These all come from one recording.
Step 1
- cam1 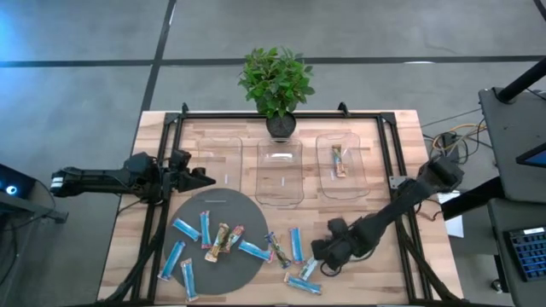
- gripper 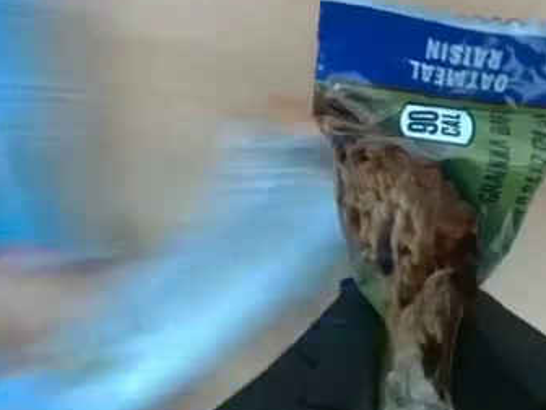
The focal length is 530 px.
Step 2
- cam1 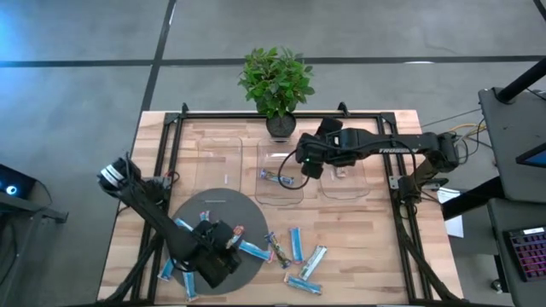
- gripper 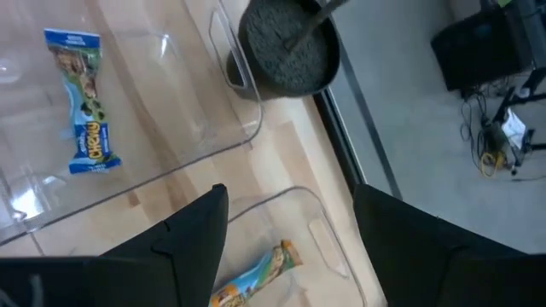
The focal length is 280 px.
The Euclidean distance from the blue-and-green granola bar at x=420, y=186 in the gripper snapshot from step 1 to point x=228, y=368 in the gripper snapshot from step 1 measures 13.2 centimetres.
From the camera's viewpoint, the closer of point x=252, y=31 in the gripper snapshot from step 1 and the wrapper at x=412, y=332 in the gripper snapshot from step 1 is the wrapper at x=412, y=332 in the gripper snapshot from step 1.
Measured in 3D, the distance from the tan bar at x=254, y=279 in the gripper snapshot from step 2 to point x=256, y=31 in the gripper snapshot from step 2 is 26.0 centimetres.
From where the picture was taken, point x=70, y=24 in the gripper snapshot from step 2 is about 27.1 centimetres away.
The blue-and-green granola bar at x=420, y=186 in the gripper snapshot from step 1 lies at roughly 8.1 centimetres from the camera.
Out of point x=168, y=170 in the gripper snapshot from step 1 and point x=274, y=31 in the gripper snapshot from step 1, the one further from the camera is point x=168, y=170 in the gripper snapshot from step 1.
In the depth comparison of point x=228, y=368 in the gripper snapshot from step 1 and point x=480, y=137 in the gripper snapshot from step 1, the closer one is point x=480, y=137 in the gripper snapshot from step 1.
